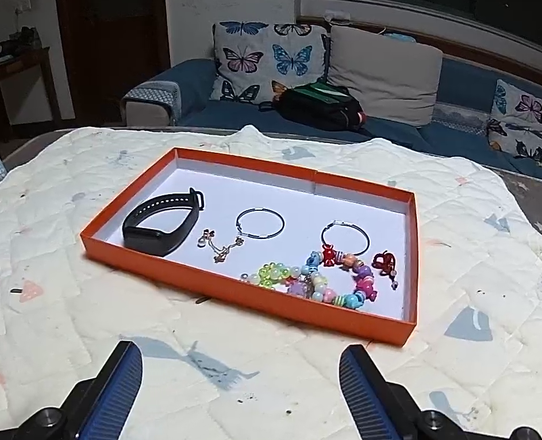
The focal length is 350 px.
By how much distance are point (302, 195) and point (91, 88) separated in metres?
2.535

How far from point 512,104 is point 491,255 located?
1.830 metres

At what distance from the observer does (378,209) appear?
0.393m

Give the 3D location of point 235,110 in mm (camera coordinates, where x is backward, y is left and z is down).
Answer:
(-1665, 166, -537)

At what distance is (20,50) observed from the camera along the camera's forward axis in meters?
1.814

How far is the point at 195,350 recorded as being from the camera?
24.1 centimetres

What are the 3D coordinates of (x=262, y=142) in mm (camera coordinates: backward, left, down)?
(-524, 12, -116)

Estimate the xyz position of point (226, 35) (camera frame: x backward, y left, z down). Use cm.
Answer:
(-171.1, 21.9, -99.9)

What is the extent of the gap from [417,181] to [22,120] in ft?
10.354

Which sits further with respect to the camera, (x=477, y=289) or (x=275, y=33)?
(x=275, y=33)

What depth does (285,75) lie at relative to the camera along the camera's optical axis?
173.7 cm

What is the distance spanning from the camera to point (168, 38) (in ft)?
6.456

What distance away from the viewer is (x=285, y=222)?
0.367m

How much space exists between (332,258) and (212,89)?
5.579 ft

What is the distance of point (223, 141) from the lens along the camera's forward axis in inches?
20.93

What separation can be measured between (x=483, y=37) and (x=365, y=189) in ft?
8.535

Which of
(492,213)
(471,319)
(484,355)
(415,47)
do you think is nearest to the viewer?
(484,355)

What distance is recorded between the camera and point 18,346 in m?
0.221

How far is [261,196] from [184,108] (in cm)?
128.8

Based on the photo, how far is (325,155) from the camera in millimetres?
502

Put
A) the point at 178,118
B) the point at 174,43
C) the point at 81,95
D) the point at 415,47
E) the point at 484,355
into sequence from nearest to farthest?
the point at 484,355
the point at 178,118
the point at 415,47
the point at 174,43
the point at 81,95

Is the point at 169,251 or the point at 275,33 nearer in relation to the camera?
the point at 169,251
